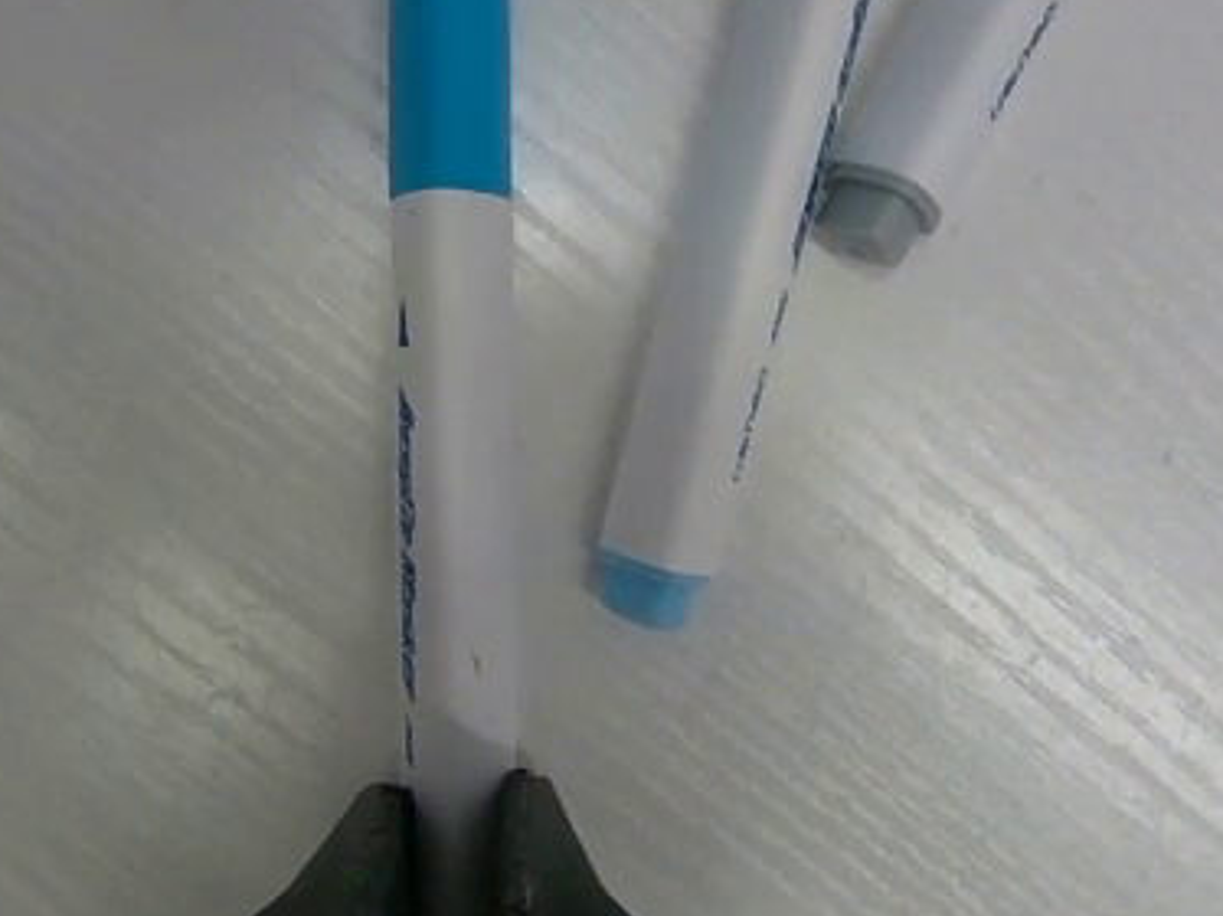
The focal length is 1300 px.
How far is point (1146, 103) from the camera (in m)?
0.14
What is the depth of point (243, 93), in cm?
13.7
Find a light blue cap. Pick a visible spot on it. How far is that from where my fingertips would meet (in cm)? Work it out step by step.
Where the fingertips would meet: pixel (460, 811), depth ≈ 14.9 cm
Light blue cap: pixel (642, 593), depth ≈ 14.5 cm
Ahead = object depth - fingertip depth = 14.5 - 14.9 = -0.4 cm
Right of the fingertips ≈ 2.0 cm
Down from the fingertips ≈ -2.5 cm
Total distance = √(ahead² + right² + down²) = √((-0.4)² + 2.0² + (-2.5)²) = 3.2 cm
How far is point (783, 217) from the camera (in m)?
0.14
